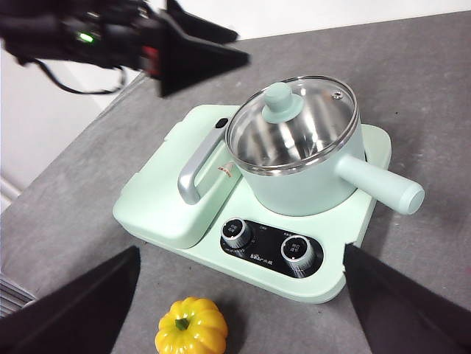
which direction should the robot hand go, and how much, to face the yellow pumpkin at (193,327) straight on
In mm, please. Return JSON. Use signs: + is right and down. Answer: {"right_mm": -53, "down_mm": 216}
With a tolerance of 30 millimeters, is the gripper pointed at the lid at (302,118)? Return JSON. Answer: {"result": false}
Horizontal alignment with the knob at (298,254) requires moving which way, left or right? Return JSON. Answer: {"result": "right"}
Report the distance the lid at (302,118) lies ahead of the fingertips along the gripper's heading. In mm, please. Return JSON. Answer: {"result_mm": 260}
